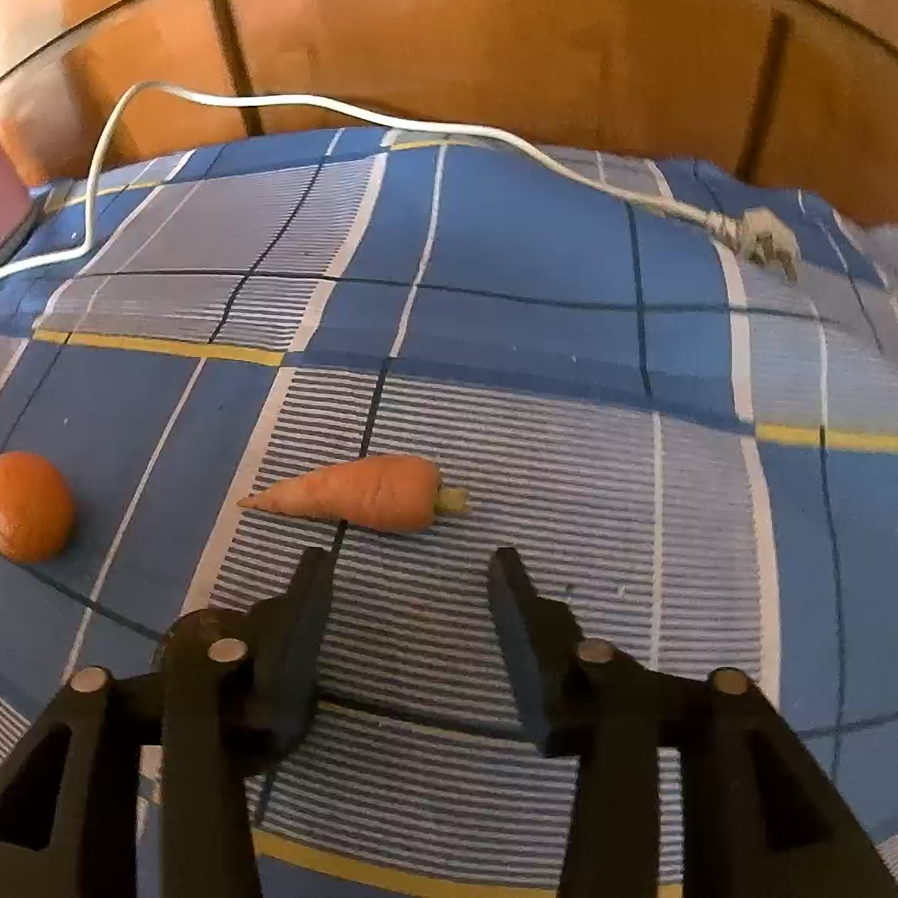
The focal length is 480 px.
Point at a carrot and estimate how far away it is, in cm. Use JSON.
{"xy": [379, 491], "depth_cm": 12.9}
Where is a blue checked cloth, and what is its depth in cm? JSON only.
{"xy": [743, 467], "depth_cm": 13.5}
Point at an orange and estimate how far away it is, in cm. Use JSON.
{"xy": [26, 508], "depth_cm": 11.5}
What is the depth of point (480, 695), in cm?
10.8
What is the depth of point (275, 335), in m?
0.183
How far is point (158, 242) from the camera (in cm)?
23.6
